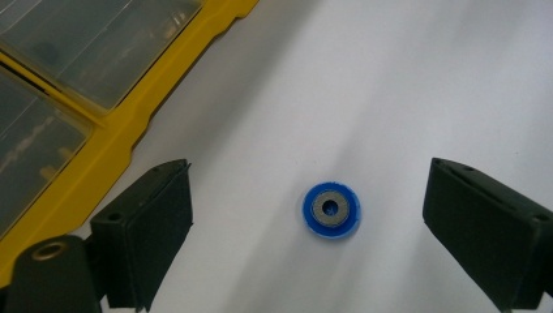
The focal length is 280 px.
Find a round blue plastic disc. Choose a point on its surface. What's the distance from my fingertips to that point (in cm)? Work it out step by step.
Where the fingertips would meet: at (301, 175), depth ≈ 11.4 cm
Round blue plastic disc: at (330, 202), depth ≈ 14.5 cm
Ahead = object depth - fingertip depth = 14.5 - 11.4 = 3.1 cm
Right of the fingertips ≈ 1.8 cm
Down from the fingertips ≈ 1.6 cm
Total distance = √(ahead² + right² + down²) = √(3.1² + 1.8² + 1.6²) = 3.9 cm
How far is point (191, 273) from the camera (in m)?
0.150
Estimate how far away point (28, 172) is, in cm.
15.0
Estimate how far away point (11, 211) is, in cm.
15.0
